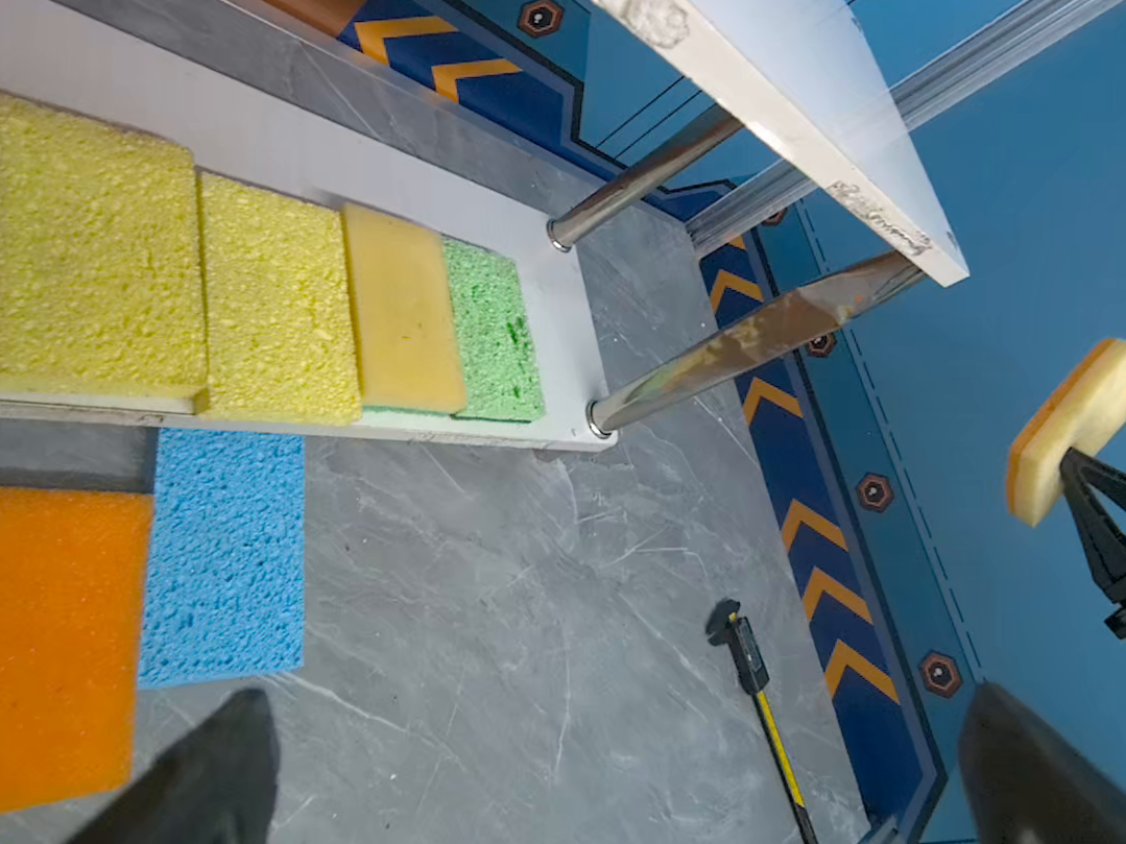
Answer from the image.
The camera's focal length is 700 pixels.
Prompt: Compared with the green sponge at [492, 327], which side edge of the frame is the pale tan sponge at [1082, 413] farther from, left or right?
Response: left

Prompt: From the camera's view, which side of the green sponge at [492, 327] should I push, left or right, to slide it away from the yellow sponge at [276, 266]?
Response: left

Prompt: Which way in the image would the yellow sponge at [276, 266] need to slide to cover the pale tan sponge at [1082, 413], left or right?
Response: right

